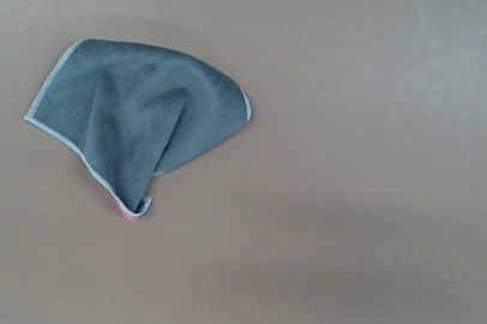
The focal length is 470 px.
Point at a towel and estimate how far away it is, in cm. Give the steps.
Pixel: (139, 108)
Edge pixels: (73, 45), (190, 159)
Span in pixels = sqrt((190 - 73)^2 + (159 - 45)^2) = 163 px
True span ≈ 18.2 cm
Depth = focal length * true span / span in pixels = 470 * 18.2 / 163 = 52.5 cm
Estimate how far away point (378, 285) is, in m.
0.62
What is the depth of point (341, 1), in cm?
51.8
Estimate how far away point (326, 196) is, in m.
0.58
